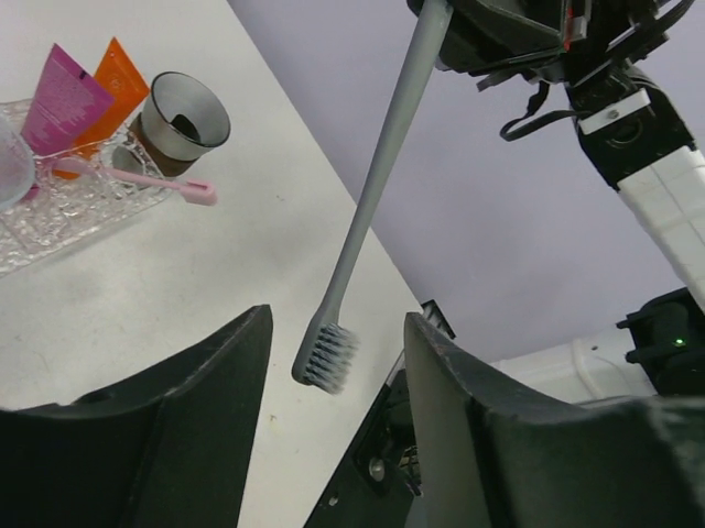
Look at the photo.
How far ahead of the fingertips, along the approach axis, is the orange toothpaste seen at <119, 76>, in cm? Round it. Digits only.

23

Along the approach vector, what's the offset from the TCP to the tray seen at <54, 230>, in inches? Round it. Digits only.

7

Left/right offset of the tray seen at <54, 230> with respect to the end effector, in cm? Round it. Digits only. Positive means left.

+26

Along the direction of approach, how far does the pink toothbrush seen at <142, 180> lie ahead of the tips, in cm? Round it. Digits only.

21

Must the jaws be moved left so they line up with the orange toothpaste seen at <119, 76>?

yes

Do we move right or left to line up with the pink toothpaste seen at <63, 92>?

left

